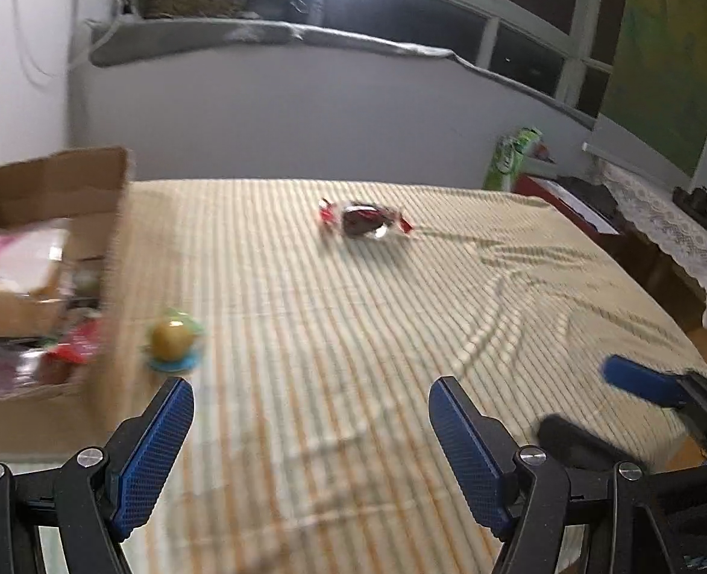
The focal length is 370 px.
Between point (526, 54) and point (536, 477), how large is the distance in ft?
7.120

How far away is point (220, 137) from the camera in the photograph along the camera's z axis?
711 mm

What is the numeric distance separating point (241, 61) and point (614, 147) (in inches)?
50.54

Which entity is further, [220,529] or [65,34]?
[65,34]

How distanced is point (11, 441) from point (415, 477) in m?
0.187

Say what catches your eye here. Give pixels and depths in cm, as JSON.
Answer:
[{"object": "blue-green wrapper", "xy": [172, 343], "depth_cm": 17.8}, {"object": "table", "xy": [319, 424], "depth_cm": 17.8}, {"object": "red-wrapped candy", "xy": [362, 220], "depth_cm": 31.9}]

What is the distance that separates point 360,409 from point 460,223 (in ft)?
0.930

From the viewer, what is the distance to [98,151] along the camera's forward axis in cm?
24.8

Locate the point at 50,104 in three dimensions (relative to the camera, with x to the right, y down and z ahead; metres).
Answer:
(-0.520, -0.326, 0.427)

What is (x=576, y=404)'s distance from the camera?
0.223 meters

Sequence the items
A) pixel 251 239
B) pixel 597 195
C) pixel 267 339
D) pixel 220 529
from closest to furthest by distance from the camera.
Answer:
pixel 220 529 < pixel 267 339 < pixel 251 239 < pixel 597 195

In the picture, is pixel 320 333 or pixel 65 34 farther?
pixel 65 34

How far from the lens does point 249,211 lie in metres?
0.329

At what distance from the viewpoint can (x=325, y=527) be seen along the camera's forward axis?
0.135m

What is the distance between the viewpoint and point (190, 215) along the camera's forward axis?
305mm

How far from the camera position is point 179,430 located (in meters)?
0.093

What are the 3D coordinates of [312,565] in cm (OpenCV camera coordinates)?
(-1.3, 11.4, 12.0)

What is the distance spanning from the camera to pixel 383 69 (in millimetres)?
732
